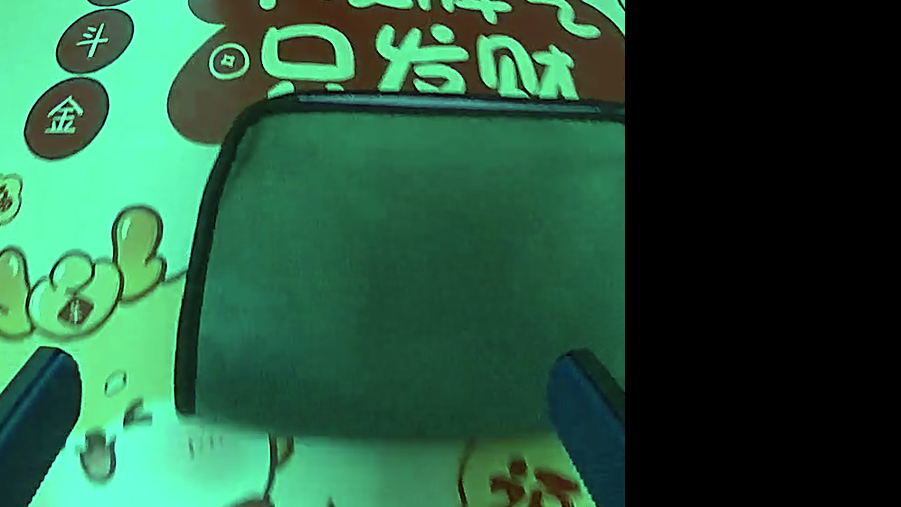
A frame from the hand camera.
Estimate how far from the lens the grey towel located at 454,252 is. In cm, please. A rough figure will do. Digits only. 27
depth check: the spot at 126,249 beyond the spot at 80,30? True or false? False.
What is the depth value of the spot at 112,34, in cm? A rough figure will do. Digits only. 34
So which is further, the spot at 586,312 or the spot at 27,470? spot at 586,312
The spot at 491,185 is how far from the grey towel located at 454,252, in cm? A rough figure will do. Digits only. 5
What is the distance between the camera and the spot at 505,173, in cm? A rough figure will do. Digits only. 29
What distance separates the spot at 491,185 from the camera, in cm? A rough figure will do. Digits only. 28
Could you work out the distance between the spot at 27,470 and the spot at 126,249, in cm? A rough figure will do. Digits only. 20
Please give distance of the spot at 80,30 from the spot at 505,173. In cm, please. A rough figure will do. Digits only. 30
